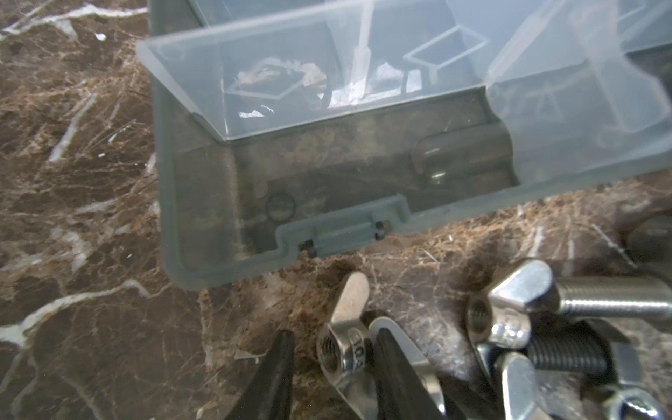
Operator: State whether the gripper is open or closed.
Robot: Partly open
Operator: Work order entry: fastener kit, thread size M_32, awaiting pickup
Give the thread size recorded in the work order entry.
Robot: The thread size recorded is M_32.
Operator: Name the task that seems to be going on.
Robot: Sorting hardware
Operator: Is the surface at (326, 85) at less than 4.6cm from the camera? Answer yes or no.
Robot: No.
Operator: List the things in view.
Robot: Plastic box, wing nuts, bolts, gripper fingers, marbled surface
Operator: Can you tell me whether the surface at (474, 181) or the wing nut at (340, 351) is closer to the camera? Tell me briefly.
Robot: The wing nut at (340, 351) is closest.
